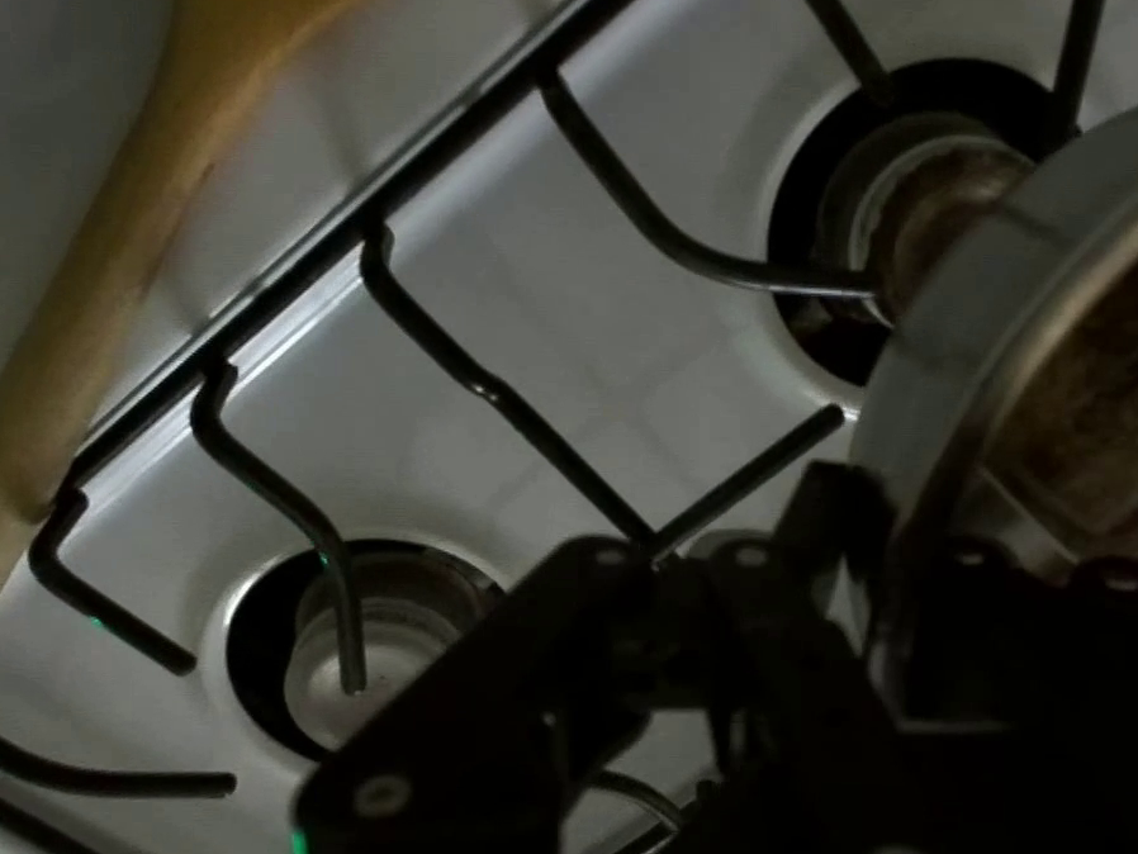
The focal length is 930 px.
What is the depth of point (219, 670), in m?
0.310
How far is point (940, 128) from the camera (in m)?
0.258
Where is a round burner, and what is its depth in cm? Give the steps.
Position in the image: (904, 170)
Opposite edges: (786, 324), (989, 62)
Size in pixels = √((989 − 786)² + (324 − 62)²) = 331 px
Real size ≈ 9.1 cm
Distance = focal length × real size ÷ size in pixels = 930 × 9.1 ÷ 331 = 25.6 cm
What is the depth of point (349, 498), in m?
0.287
